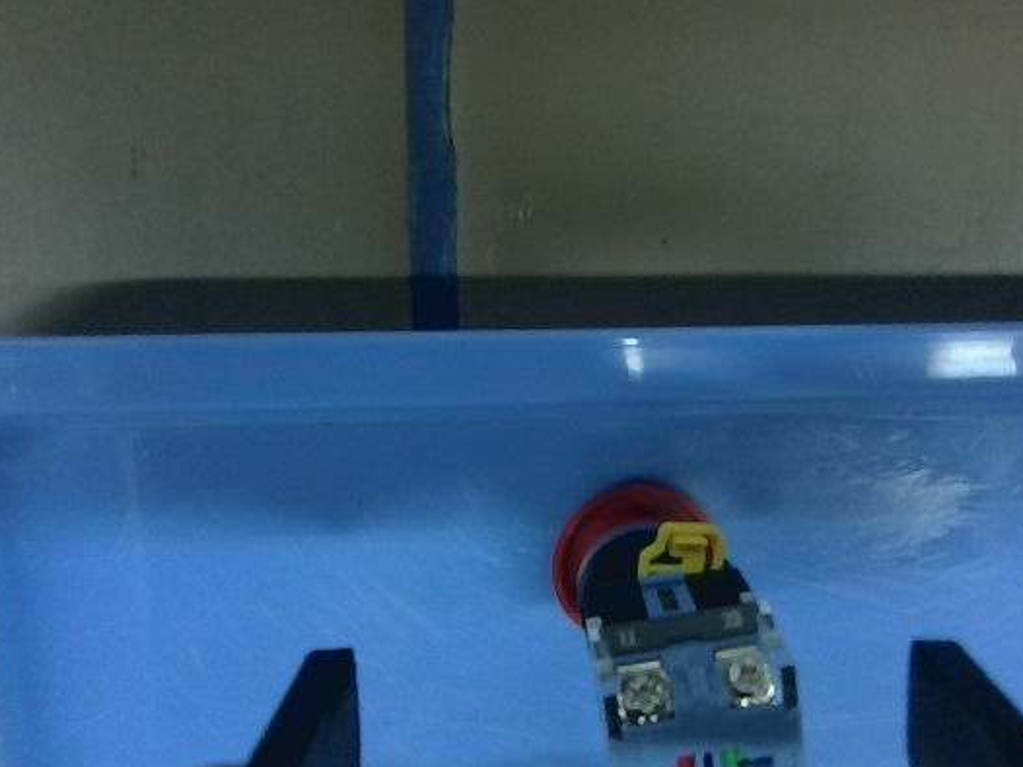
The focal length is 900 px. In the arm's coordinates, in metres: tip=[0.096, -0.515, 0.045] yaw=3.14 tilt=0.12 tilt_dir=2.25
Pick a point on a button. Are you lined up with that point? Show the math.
Button: pixel (627, 557)
Going straight down, the gripper lands at: (625, 663)
Gap right in the picture ≈ 0.001 m
Gap up in the picture ≈ 0.016 m
Picture right, in the arm's axes = (cos(yaw), sin(yaw)) = (cos(3.14), sin(3.14)) = (-1.000, 0.002)
Picture up, in the arm's axes = (-sin(yaw), cos(yaw)) = (-0.002, -1.000)
Move = gap right · picture right + gap up · picture up = 0.001 · (-1.000, 0.002) + 0.016 · (-0.002, -1.000) = (-0.001, -0.016) m
New position = tip + move = (0.096, -0.515) + (-0.001, -0.016) = (0.095, -0.531) m
Length of the move = √((-0.001)² + (-0.016)²) = 0.016 m
Lined up (within 0.02 m)? 0.016 < 0.02, so yes
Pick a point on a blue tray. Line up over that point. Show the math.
Blue tray: pixel (104, 514)
Going straight down, the gripper lands at: (625, 663)
Gap right in the picture ≈ -0.108 m
Gap up in the picture ≈ 0.014 m
Picture right, in the arm's axes = (cos(yaw), sin(yaw)) = (cos(3.14), sin(3.14)) = (-1.000, 0.002)
Picture up, in the arm's axes = (-sin(yaw), cos(yaw)) = (-0.002, -1.000)
Move = gap right · picture right + gap up · picture up = -0.108 · (-1.000, 0.002) + 0.014 · (-0.002, -1.000) = (0.108, -0.014) m
New position = tip + move = (0.096, -0.515) + (0.108, -0.014) = (0.204, -0.529) m
Length of the move = √(0.108² + (-0.014)²) = 0.109 m
Already lined up (within 0.02 m)? 0.109 ≥ 0.02, so no
